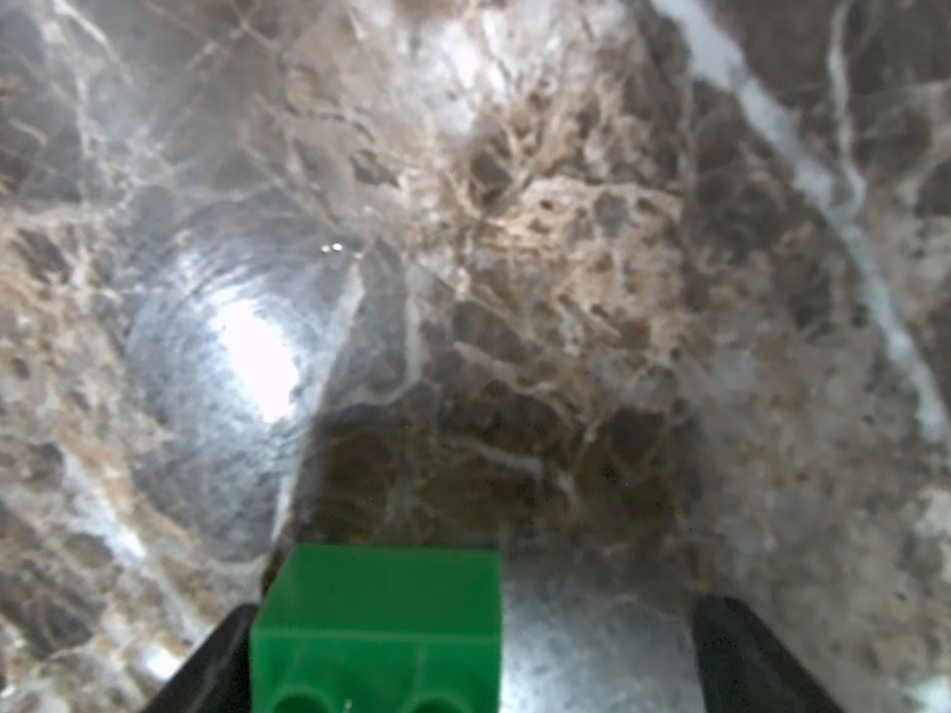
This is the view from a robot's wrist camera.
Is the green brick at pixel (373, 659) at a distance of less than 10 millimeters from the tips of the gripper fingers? no
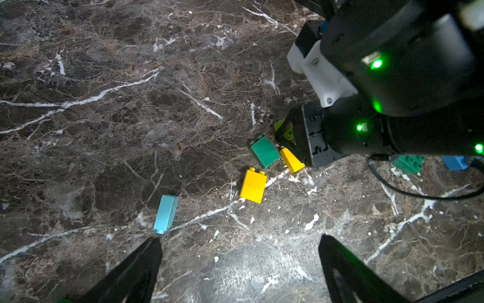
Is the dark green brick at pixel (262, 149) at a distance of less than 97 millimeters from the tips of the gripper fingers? no
